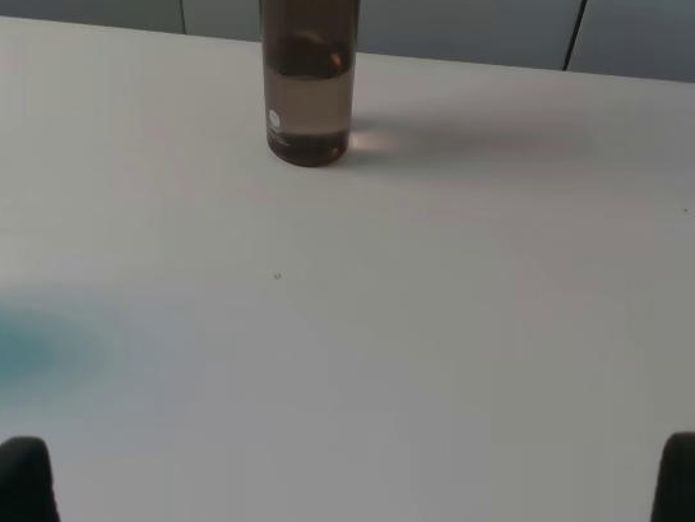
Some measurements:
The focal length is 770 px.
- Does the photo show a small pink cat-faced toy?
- nope
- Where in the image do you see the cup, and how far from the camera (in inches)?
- (309,93), 20 inches
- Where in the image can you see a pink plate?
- I don't see a pink plate.
